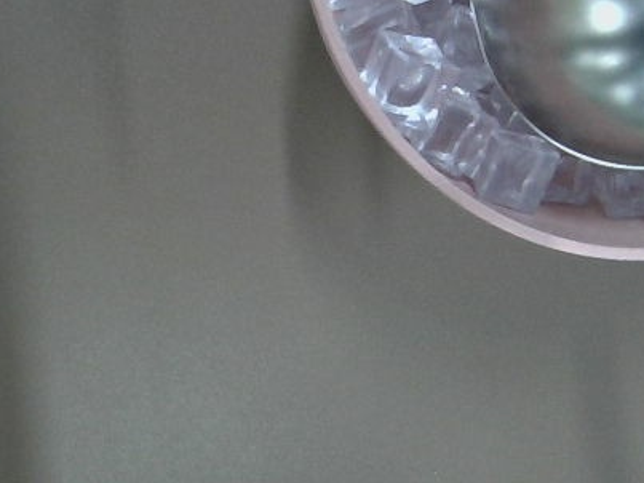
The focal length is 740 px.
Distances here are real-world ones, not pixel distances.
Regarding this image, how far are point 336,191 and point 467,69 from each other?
0.273 ft

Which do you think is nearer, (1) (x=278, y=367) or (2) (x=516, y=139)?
(2) (x=516, y=139)

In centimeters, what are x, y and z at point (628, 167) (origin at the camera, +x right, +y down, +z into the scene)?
(9.3, -2.3, 23.3)

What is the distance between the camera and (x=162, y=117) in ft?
0.926

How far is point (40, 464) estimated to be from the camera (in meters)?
0.291

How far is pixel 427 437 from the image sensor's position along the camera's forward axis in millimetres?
323

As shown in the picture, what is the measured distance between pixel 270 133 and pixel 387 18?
0.076m

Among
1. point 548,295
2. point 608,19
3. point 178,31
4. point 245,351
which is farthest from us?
point 548,295

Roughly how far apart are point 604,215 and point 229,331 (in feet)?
0.478

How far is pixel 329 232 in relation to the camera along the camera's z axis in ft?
0.991

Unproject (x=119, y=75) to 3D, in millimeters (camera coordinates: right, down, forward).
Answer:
(-78, -64, 277)

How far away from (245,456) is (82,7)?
191mm

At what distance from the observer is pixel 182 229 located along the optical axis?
0.290m

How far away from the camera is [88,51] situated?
27.3 cm

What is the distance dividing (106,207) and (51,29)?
71 mm

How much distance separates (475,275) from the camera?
1.041 ft

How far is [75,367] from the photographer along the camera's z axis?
0.946 feet

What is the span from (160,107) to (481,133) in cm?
12.3

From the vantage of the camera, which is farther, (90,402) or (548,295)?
(548,295)

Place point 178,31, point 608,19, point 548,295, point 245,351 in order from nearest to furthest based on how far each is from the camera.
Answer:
point 608,19 → point 178,31 → point 245,351 → point 548,295

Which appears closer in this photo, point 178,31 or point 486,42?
point 486,42

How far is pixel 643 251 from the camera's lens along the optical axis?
0.222 m

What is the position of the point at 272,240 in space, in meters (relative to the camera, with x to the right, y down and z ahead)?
(-0.020, 0.000, 0.298)
